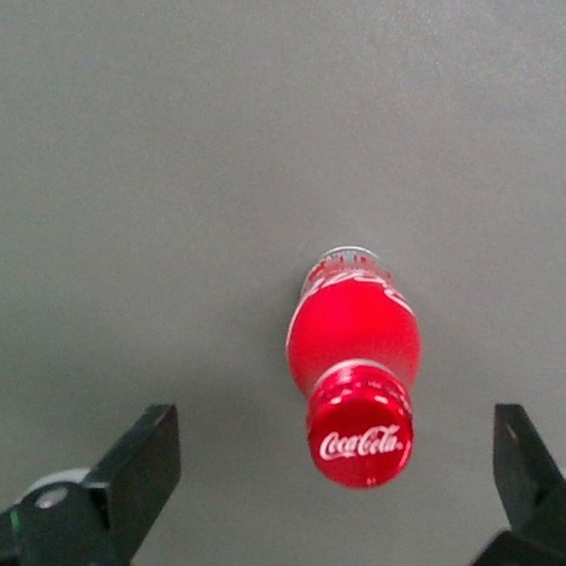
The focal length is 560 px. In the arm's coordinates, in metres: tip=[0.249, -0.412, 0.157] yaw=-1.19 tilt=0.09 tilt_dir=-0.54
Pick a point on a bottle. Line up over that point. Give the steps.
Bottle: pixel (353, 332)
Going straight down, the gripper lands at: (329, 408)
Offset right in the picture ≈ 0.009 m
Offset up in the picture ≈ 0.014 m
Picture right, in the arm's axes = (cos(yaw), sin(yaw)) = (cos(-1.19), sin(-1.19)) = (0.372, -0.928)
Picture up, in the arm's axes = (-sin(yaw), cos(yaw)) = (0.928, 0.372)
Move = offset right × picture right + offset up × picture up = 0.009 × (0.372, -0.928) + 0.014 × (0.928, 0.372) = (0.016, -0.003) m
New position = tip + move = (0.249, -0.412) + (0.016, -0.003) = (0.265, -0.415) m
Length of the move = √(0.016² + (-0.003)²) = 0.016 m
Lined up already (within 0.02 m)? 0.016 < 0.02, so yes
